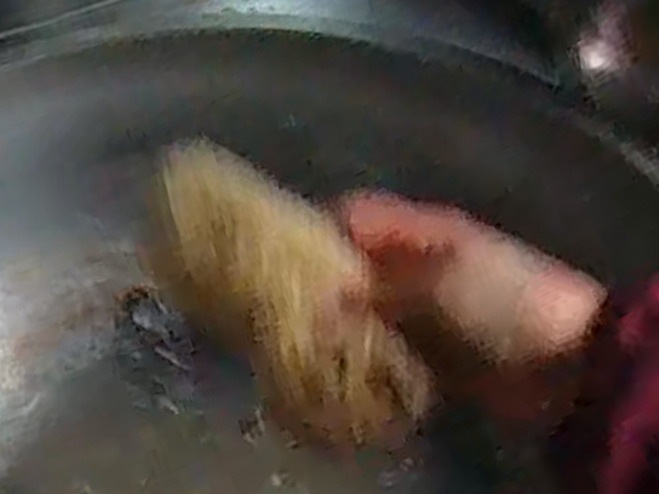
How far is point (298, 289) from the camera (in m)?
0.360
